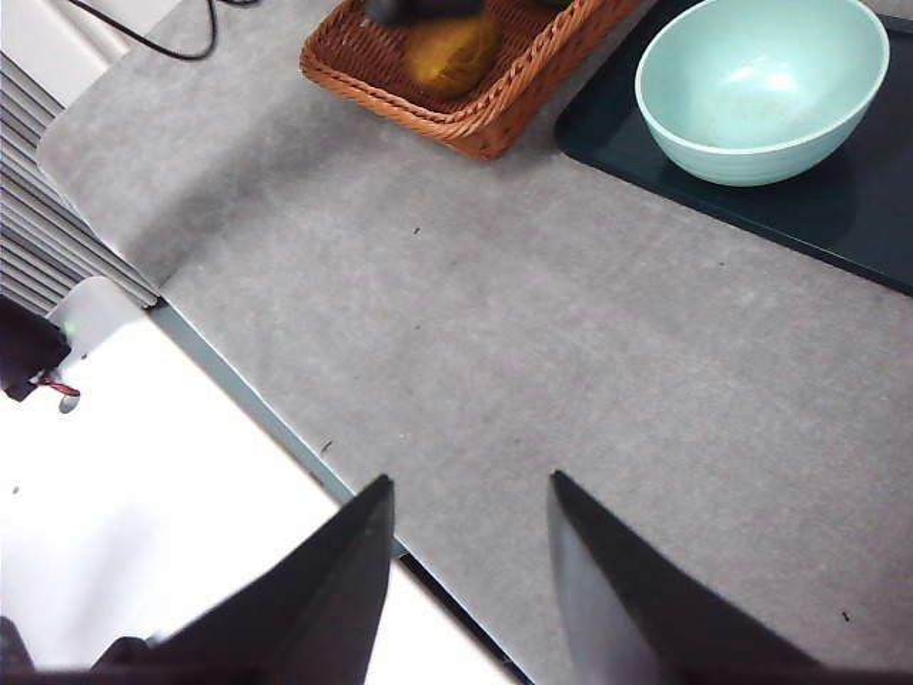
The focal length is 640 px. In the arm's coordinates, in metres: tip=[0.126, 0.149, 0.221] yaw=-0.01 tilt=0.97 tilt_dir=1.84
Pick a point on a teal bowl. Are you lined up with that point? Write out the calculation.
Teal bowl: pixel (752, 89)
Spot straight below the gripper: (638, 632)
Offset right in the picture ≈ 0.108 m
Offset up in the picture ≈ 0.290 m
Picture right, in the arm's axes = (cos(yaw), sin(yaw)) = (cos(-0.01), sin(-0.01)) = (1.000, -0.010)
Picture up, in the arm's axes = (-sin(yaw), cos(yaw)) = (0.010, 1.000)
Move = offset right · picture right + offset up · picture up = 0.108 · (1.000, -0.010) + 0.290 · (0.010, 1.000) = (0.111, 0.289) m
New position = tip + move = (0.126, 0.149) + (0.111, 0.289) = (0.237, 0.438) m
Length of the move = √(0.111² + 0.289²) = 0.310 m
Lined up (within 0.02 m)? 0.310 ≥ 0.02, so no
